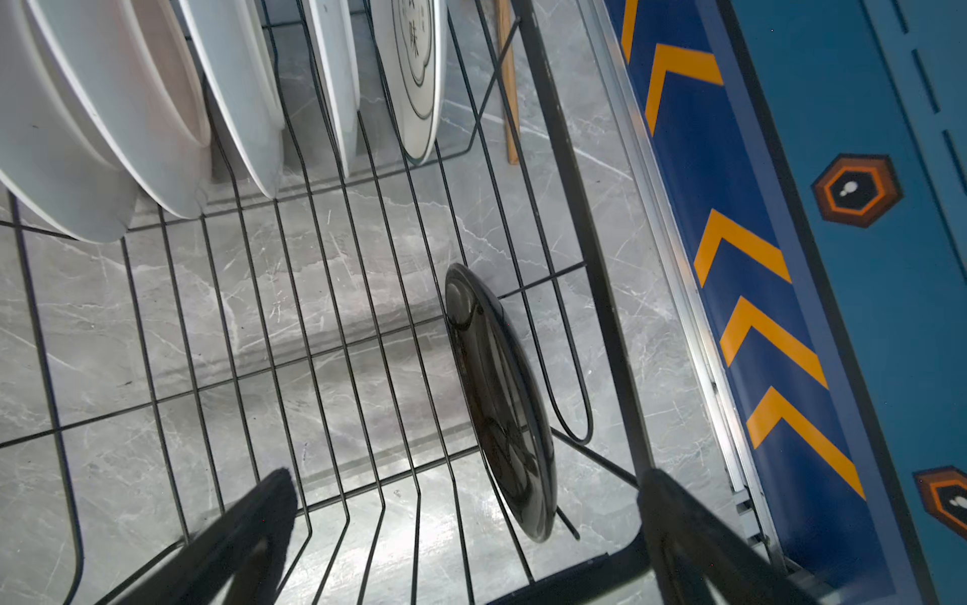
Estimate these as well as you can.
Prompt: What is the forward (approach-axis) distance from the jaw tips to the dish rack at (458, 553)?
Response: 9.4 cm

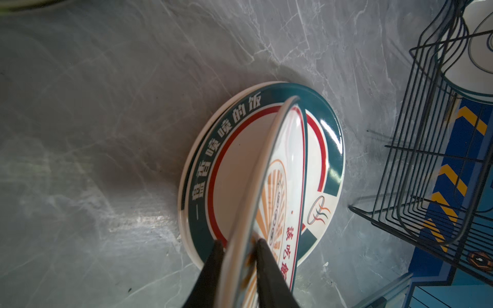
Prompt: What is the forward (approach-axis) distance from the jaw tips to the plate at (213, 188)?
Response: 4.5 cm

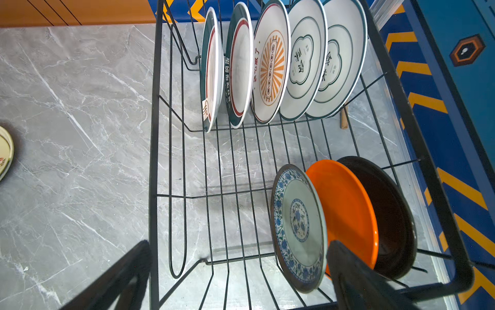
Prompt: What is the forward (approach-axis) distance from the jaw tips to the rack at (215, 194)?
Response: 19.9 cm

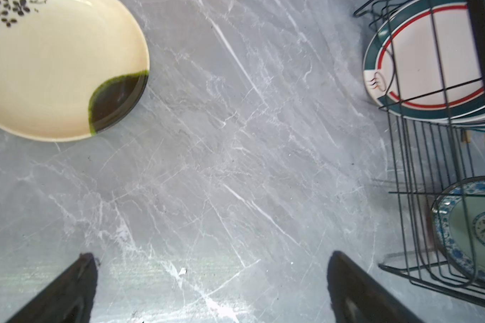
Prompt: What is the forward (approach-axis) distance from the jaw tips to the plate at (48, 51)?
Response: 17.0 cm

